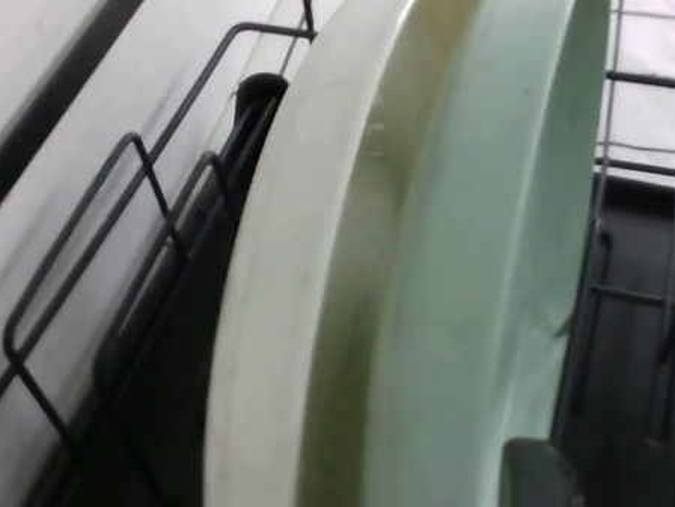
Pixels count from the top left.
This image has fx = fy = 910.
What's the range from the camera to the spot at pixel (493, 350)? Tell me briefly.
The spot at pixel (493, 350) sits 138 millimeters from the camera.
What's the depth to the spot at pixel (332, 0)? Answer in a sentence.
The spot at pixel (332, 0) appears at a camera distance of 518 millimeters.
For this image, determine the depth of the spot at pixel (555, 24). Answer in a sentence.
The camera sees the spot at pixel (555, 24) at a depth of 153 millimeters.
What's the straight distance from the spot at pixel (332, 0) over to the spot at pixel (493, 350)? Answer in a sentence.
The straight-line distance between the spot at pixel (332, 0) and the spot at pixel (493, 350) is 411 millimeters.
